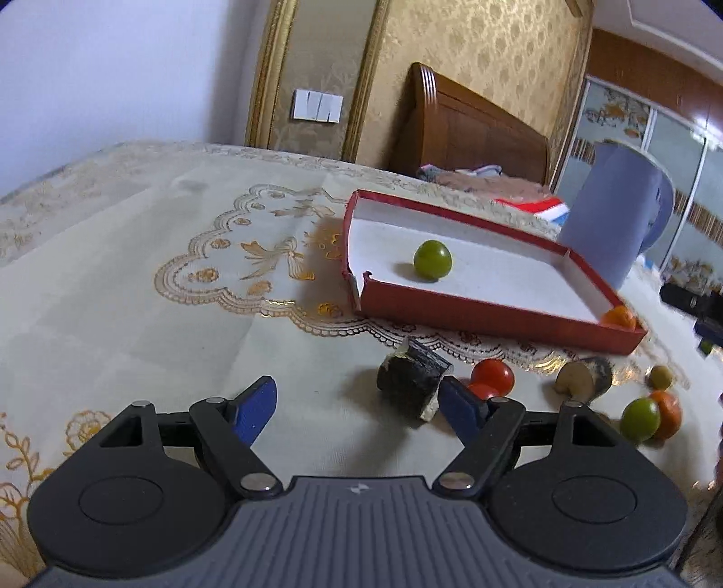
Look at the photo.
Query: By how much does the camera's distance to the point at <282, 438> exceed its distance to the point at <533, 437> in metres? Reply in plain English.
Result: The point at <282, 438> is 0.059 meters farther back.
Query: Need depth of the point at <426, 59> from the camera. [metres] Reply in plain English.
Result: I'd estimate 1.112 meters.
Query: When you look at this picture and think about how far things are from the camera, which would you say is nearer, the point at <480, 470> or the point at <549, 124>? Reply in plain English.
Result: The point at <480, 470> is closer to the camera.
Query: Who's farther from the camera here, the point at <562, 164> or the point at <565, 232>? Reply in plain English.
Result: The point at <562, 164> is farther.
